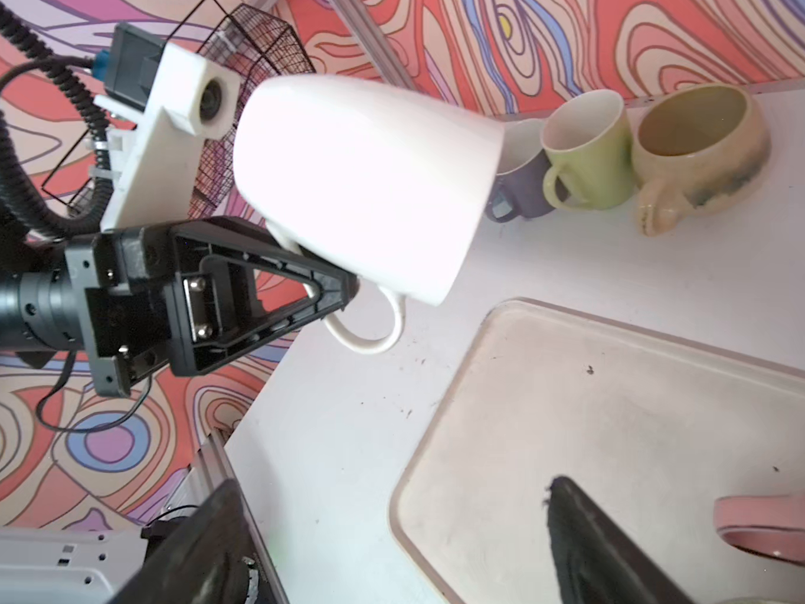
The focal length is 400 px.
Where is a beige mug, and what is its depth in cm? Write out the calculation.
Pixel: (689, 187)
Endpoints: (671, 94), (716, 211)
Apparent span = √((716 - 671)² + (211 - 94)²) = 125 px
Physical span ≈ 11.2 cm
Distance from the camera = focal length × physical span / apparent span = 400 × 11.2 / 125 = 35.8 cm
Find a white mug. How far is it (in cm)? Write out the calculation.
Pixel: (366, 167)
Endpoints: (233, 167), (466, 250)
Apparent span = √((466 - 233)² + (250 - 167)²) = 247 px
Physical span ≈ 10.2 cm
Distance from the camera = focal length × physical span / apparent span = 400 × 10.2 / 247 = 16.5 cm
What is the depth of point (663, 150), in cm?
38.5
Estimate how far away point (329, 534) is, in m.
0.457
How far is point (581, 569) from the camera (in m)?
0.077
